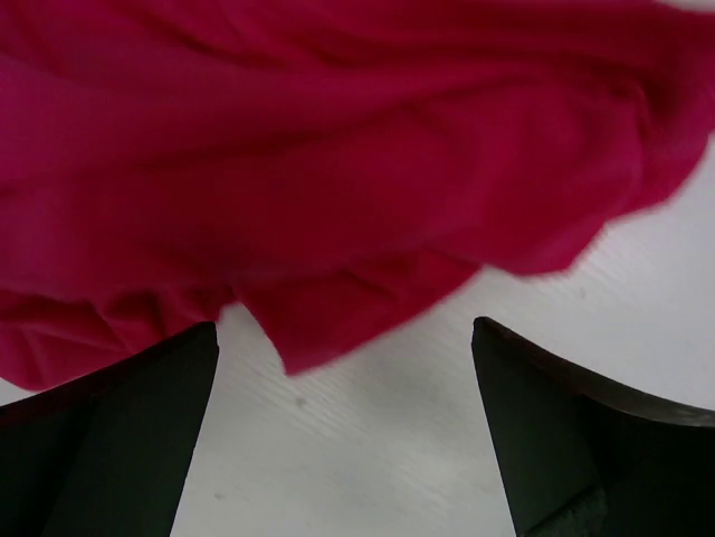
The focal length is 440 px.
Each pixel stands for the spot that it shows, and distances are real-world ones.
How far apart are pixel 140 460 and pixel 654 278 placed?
198mm

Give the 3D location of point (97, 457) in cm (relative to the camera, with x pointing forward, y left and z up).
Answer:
(8.2, 4.9, -3.5)

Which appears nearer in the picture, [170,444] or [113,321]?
[170,444]

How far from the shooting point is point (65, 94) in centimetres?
15.3

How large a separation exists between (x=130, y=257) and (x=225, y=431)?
0.096m

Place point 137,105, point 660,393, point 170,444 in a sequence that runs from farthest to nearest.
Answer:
point 660,393
point 137,105
point 170,444

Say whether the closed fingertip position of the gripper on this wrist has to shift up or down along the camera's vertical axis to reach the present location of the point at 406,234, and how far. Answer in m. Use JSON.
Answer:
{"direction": "up", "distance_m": 0.033}

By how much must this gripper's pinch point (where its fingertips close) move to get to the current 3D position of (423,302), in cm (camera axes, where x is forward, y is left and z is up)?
(3.5, -3.2, 0.6)

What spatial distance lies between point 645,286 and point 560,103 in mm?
88

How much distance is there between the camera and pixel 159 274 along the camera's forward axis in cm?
15.8

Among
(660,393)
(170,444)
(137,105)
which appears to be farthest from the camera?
(660,393)

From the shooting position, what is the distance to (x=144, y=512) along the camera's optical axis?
99 mm

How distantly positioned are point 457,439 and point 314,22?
180 millimetres

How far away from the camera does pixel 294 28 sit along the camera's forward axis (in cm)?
15.1

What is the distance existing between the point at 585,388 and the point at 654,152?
0.378 feet

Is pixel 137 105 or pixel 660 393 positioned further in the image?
pixel 660 393

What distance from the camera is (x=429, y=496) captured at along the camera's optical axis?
0.207 m

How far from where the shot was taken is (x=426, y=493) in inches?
8.13

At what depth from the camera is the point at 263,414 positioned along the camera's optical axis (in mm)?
204

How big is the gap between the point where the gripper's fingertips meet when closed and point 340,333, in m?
0.028

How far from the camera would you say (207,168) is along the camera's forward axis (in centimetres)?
15.6

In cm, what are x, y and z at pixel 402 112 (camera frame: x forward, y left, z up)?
(15.6, -1.5, 5.6)

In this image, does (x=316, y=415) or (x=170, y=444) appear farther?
(x=316, y=415)

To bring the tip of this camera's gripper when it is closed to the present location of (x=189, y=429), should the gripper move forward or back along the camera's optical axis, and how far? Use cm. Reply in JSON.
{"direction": "back", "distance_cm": 2.5}

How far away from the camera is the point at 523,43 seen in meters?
0.154

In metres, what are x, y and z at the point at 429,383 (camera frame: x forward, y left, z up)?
(0.197, -0.031, -0.050)
